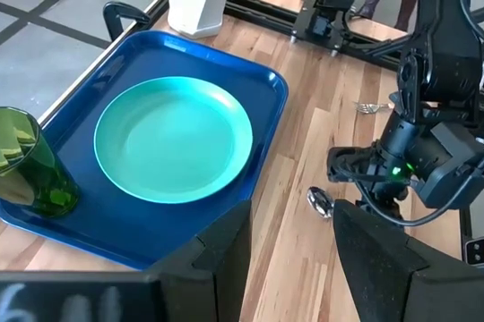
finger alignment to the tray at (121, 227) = left: 233 millimetres, down: 182 millimetres
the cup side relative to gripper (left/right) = left
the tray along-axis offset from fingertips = 275 millimetres
